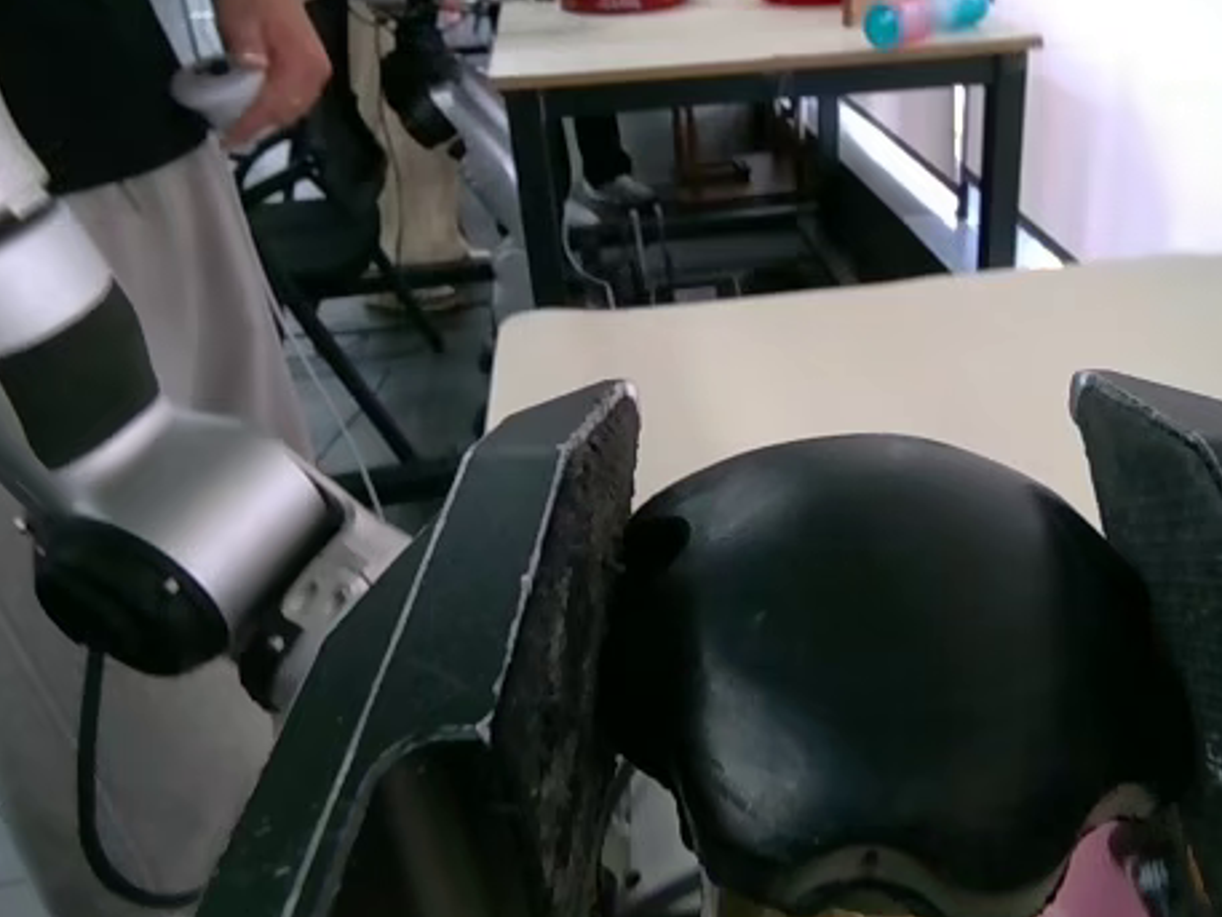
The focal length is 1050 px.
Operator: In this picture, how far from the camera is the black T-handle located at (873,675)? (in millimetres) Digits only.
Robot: 70
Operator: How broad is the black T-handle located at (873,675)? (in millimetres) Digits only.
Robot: 43
